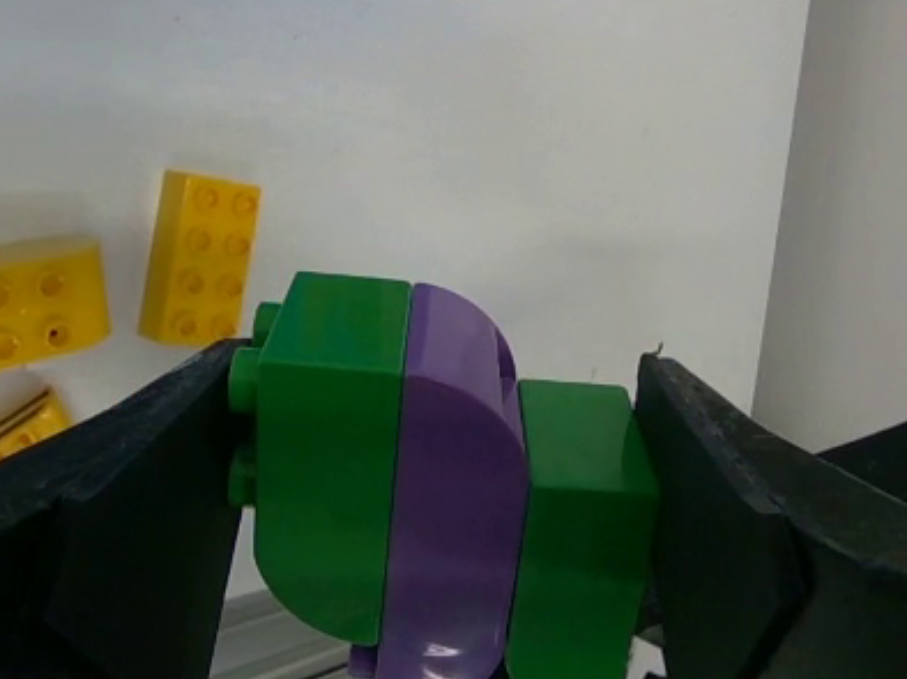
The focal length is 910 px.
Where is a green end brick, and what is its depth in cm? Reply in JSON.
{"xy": [590, 502], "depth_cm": 12.7}
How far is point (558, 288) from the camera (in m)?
0.51
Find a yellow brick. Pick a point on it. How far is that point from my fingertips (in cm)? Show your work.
Where the fingertips would meet: pixel (444, 371), depth: about 14.9 cm
Yellow brick: pixel (208, 215), depth: about 33.5 cm
Ahead = object depth - fingertip depth = 33.5 - 14.9 = 18.6 cm
Right of the fingertips: about -9.5 cm
Down from the fingertips: about -3.7 cm
Straight-line distance = sqrt(ahead^2 + right^2 + down^2) = sqrt(18.6^2 + (-9.5)^2 + (-3.7)^2) = 21.2 cm
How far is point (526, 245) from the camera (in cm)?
48.8
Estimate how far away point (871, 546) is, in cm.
6.9
